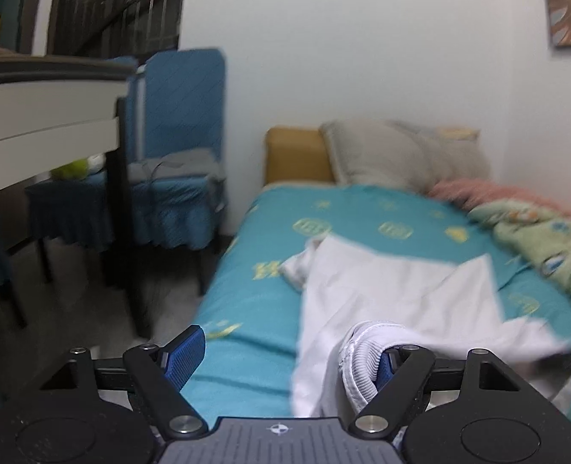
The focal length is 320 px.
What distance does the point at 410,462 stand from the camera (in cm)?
4.4

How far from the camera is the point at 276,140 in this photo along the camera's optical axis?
1167mm

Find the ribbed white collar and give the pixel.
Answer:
[358, 368]

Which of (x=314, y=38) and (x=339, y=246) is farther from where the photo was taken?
(x=314, y=38)

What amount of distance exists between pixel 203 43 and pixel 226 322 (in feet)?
4.07

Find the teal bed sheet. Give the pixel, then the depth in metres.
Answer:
[260, 312], 0.413 metres

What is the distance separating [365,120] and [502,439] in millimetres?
1208

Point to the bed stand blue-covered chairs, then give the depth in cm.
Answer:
(185, 115), 122.5 cm

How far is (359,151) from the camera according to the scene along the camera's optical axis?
3.508 ft

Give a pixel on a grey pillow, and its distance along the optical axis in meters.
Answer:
(396, 155), 1.058 meters

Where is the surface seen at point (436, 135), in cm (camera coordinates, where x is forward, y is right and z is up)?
(111.8, 59.4, 39.0)

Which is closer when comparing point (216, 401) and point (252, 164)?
point (216, 401)

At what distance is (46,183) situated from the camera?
899 mm

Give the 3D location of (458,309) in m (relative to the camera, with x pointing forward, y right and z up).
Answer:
(0.382, 0.239, -0.103)

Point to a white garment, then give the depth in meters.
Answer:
(383, 282), 0.475 meters

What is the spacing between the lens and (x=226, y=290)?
480mm

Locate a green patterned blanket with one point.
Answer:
(566, 253)

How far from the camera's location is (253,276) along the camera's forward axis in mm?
507

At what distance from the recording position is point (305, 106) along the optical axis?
1235mm

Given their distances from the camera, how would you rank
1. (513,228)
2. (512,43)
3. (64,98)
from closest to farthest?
1. (64,98)
2. (513,228)
3. (512,43)

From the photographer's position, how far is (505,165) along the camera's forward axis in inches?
49.02

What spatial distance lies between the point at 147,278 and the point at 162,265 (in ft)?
0.34

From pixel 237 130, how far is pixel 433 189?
0.82 meters
